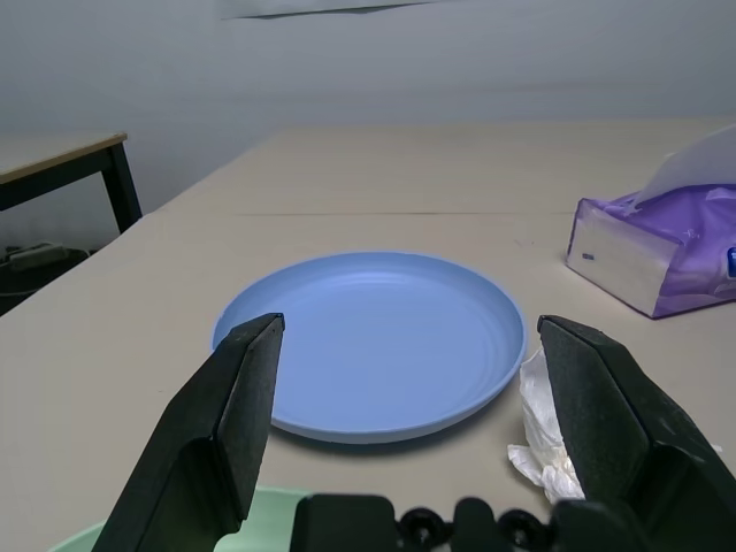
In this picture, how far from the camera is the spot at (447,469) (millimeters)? 206 mm from the camera.
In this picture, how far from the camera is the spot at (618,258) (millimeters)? 321 mm from the camera.
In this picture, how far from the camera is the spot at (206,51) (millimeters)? 1367 mm from the camera.
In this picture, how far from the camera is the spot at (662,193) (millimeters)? 308 mm from the camera.
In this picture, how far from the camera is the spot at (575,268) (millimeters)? 366 mm from the camera.
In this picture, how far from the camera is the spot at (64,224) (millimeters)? 1836 mm from the camera.
